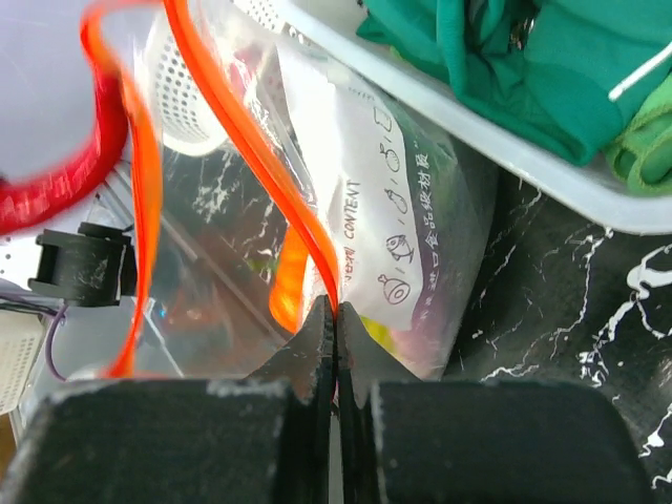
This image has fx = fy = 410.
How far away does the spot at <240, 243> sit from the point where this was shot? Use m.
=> 0.469 metres
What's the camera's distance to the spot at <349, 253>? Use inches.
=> 5.9 inches
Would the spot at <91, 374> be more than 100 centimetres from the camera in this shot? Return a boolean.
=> False
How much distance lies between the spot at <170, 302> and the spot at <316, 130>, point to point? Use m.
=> 0.457 metres
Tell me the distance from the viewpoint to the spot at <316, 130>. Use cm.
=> 14.9 centimetres
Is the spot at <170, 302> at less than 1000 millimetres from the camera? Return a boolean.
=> True
